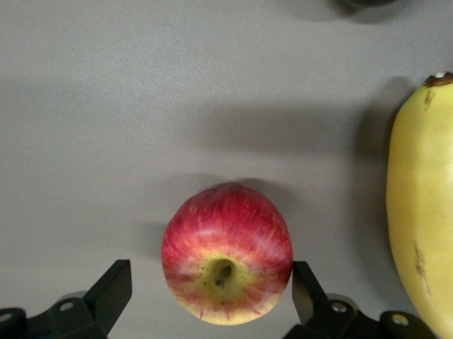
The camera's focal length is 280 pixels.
> how far sideways is the banana from the tool tip
Measure in centimetres. Leave out the unit. Count right as positive.
+11.2
> How far apart sideways are the gripper tips and the apple, and in what direction (centimetres)? Leave out the unit. Count right as positive.
+1.0
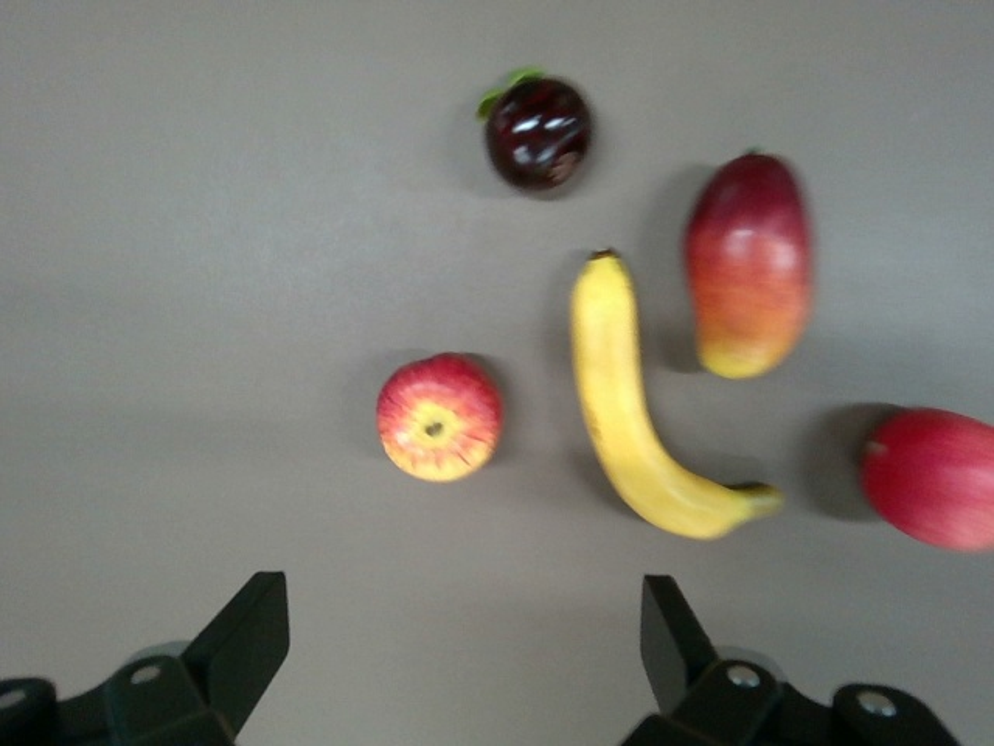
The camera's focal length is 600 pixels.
> how far sideways is the apple at (440, 411) from the tool tip
Measure in centimetres. Leave out the unit. Positive means right.
-2.3
> How far apart sideways are the gripper tips and the banana, and in what direction (centimetres)? Leave out the unit. Count right as positive.
+11.2
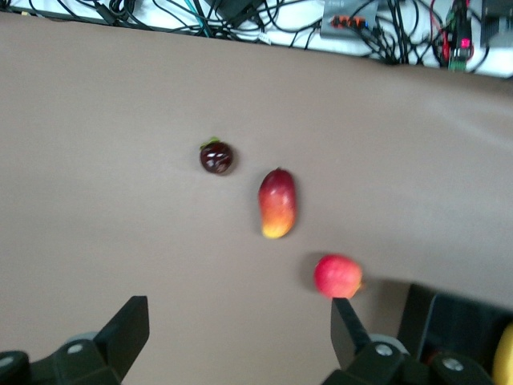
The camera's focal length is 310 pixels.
> how far sideways is the apple at (337, 274) from the tool tip
Measure in centimetres. Leave out the unit. Positive means right.
+13.8
